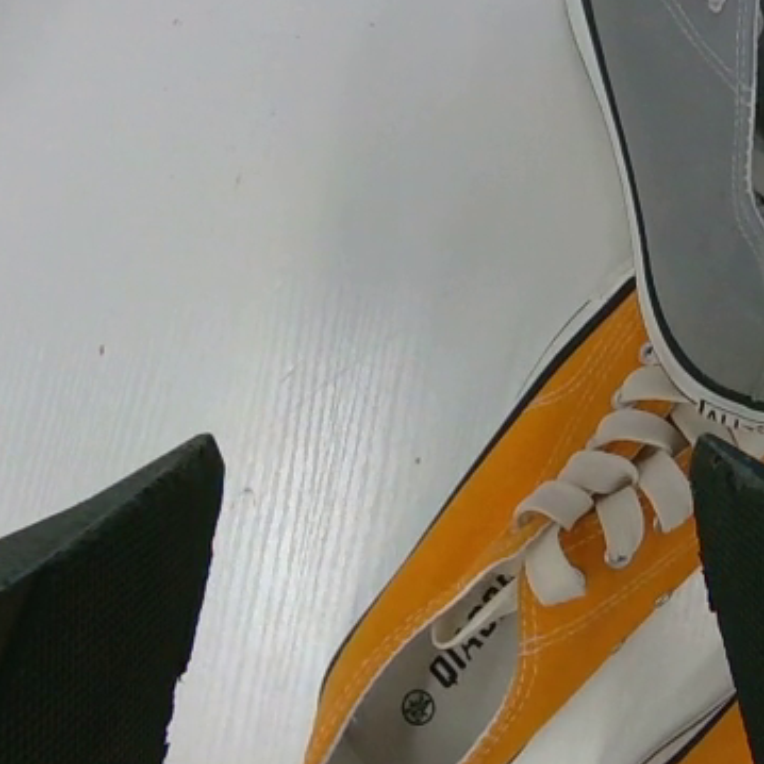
Q1. Quick check: is the orange shoe at (562, 537) more than 20 centimeters away from the fingertips on the gripper, as the crow flies?
A1. Nope

Q2. Could the fingertips reach the grey shoe at (728, 50) by traveling at most 8 centimeters in a straight line?
A2. Nope

